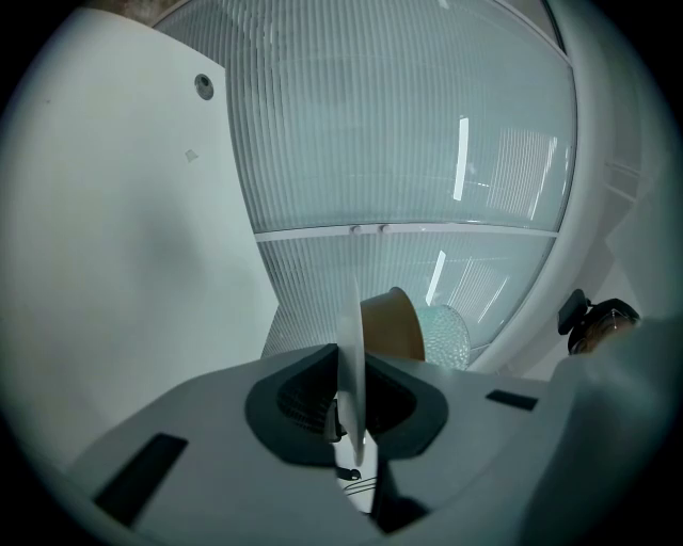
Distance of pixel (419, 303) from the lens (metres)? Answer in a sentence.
The distance between the lens and pixel (419, 303) is 0.77 metres.
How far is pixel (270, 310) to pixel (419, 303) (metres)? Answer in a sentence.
A straight line from pixel (270, 310) to pixel (419, 303) would be 0.69 metres long.
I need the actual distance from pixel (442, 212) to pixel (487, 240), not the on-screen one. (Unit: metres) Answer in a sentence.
Pixel (442, 212) and pixel (487, 240) sit about 0.31 metres from each other.
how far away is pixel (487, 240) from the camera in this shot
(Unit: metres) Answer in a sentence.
Looking through the camera, pixel (487, 240) is about 0.58 metres away.
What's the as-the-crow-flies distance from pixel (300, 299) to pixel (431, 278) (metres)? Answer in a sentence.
From pixel (300, 299) to pixel (431, 278) it is 0.61 metres.
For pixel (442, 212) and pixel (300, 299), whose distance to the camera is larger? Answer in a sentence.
Between pixel (442, 212) and pixel (300, 299), the greater distance from the camera belongs to pixel (300, 299).
